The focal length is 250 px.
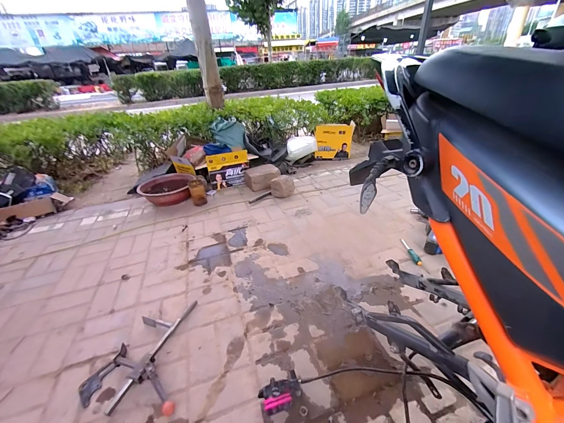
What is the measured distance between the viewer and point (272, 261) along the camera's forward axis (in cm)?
118.6

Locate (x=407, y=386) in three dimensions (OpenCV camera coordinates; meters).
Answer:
(0.347, 0.482, 0.698)

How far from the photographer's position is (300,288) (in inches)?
40.90

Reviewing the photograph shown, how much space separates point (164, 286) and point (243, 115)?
5.905 ft

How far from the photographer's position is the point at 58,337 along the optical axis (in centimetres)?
86.3

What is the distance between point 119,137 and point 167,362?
187.0 centimetres

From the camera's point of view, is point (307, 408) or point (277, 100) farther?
point (277, 100)

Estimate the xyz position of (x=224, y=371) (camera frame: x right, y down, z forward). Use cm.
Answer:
(-17.4, 48.3, 76.3)

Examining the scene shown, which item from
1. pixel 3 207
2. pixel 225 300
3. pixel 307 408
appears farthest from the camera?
pixel 3 207

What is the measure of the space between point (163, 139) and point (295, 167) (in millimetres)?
1146

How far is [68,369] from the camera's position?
775 mm

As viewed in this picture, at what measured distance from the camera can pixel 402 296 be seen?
3.223 ft

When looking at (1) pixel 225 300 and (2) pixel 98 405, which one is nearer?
(2) pixel 98 405

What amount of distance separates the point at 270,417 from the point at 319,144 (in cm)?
207.4

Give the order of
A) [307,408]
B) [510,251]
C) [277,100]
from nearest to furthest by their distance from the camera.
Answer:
1. [510,251]
2. [307,408]
3. [277,100]

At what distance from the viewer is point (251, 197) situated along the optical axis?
176.3 centimetres

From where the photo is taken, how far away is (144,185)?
1678 mm

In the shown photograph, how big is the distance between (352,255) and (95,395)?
1.02 m

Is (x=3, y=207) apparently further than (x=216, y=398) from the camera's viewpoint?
Yes

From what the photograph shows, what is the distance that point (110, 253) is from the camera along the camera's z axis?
127.6 cm

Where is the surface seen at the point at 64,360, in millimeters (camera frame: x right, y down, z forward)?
(-684, 469, 795)

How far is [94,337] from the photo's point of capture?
0.87m

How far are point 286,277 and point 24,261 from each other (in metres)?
1.23
